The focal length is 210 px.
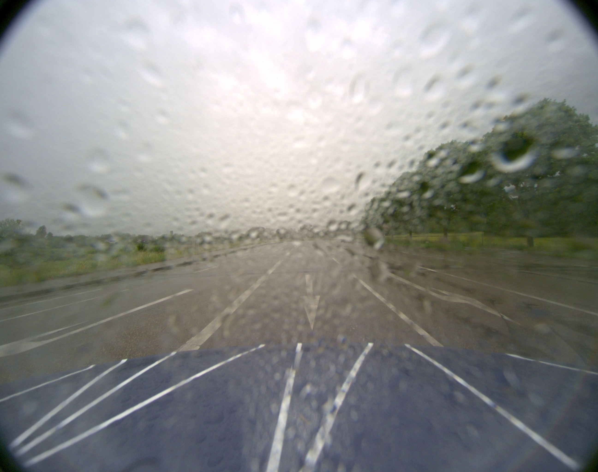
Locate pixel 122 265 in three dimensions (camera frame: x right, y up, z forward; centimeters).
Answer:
(-1073, -164, 1269)

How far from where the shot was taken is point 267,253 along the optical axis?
2030 cm

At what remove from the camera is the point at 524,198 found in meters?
17.2

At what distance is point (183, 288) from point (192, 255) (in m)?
12.7

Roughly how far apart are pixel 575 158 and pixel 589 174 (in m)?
1.39

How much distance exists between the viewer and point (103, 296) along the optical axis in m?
7.00

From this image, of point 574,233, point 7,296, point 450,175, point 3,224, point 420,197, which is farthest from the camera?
point 574,233

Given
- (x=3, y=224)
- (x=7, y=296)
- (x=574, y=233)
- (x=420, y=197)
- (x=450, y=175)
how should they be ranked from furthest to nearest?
(x=574, y=233)
(x=3, y=224)
(x=420, y=197)
(x=450, y=175)
(x=7, y=296)

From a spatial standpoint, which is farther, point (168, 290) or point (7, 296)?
point (7, 296)

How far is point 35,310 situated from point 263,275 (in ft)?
21.7

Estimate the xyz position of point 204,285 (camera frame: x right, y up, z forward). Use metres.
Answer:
(-3.60, -1.76, 7.86)

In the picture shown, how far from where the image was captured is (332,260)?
13318mm

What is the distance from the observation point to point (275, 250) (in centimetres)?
2515

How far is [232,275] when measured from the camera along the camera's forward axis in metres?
9.53

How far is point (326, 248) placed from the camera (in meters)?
25.3

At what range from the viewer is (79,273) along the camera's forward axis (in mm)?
10091

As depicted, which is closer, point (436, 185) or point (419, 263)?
point (419, 263)

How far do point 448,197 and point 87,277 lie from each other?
31069mm

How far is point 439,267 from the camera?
33.0 ft

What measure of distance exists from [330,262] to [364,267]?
2.43 meters

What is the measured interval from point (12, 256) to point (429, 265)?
47.0 m

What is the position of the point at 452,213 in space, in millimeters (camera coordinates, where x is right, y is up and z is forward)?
(18676, 3004, 25830)

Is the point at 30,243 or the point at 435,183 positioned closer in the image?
the point at 435,183
